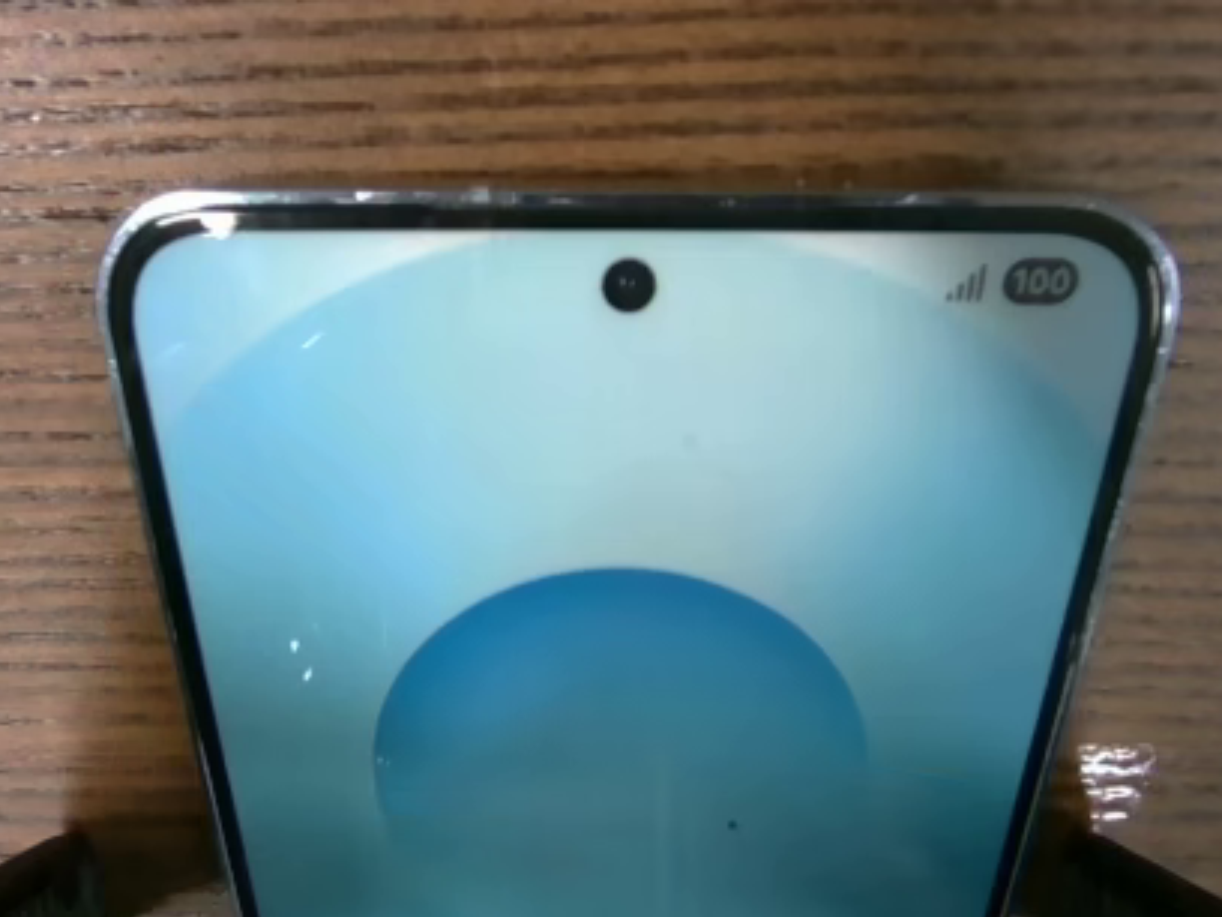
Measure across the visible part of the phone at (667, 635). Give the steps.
Real size: about 7.3 cm
Endpoints: (175, 635), (1082, 635)
Size in the image = 1082 - 175 = 907 px
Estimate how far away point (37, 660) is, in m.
0.086
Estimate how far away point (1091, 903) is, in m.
0.088
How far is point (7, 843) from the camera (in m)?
0.095
